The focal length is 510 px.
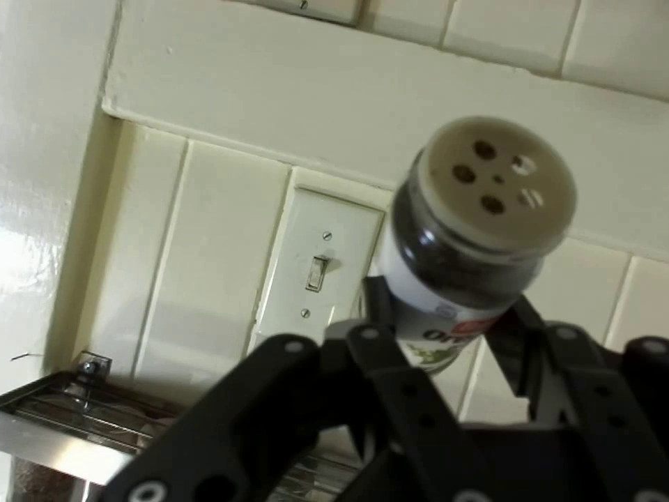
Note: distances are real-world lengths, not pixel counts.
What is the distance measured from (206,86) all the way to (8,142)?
149mm

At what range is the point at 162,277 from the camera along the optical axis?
372 mm

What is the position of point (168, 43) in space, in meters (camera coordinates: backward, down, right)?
(-0.350, -0.141, -0.113)

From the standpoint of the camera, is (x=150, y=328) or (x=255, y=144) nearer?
(x=255, y=144)

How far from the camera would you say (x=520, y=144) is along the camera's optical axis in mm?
128

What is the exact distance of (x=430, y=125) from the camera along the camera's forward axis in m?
0.336

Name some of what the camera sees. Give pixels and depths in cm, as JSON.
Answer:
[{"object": "shelf", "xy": [54, 450], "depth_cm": 30.6}, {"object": "pierced cap", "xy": [497, 185], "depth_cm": 12.2}]

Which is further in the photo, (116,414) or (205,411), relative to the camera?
(116,414)

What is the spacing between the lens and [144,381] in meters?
0.378

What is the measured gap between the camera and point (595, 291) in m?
0.342

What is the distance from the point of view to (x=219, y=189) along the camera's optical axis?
0.364m

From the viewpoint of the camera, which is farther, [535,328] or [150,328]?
[150,328]

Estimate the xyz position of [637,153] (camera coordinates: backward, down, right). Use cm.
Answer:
(-32.6, -6.3, 19.5)

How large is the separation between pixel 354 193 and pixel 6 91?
0.256 metres

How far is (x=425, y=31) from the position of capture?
34.9cm

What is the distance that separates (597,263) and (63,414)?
1.194 ft

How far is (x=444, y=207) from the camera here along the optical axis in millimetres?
117
